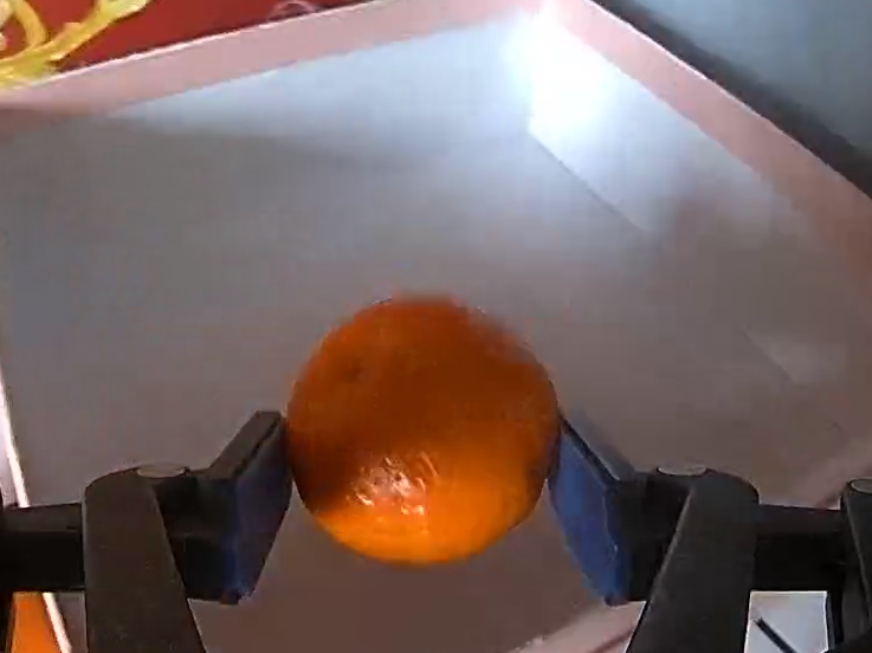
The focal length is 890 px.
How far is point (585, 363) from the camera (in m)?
0.247
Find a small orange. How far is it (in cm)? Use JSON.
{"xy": [420, 415], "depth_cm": 12.2}
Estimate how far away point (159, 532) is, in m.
0.084
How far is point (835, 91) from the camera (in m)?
0.233
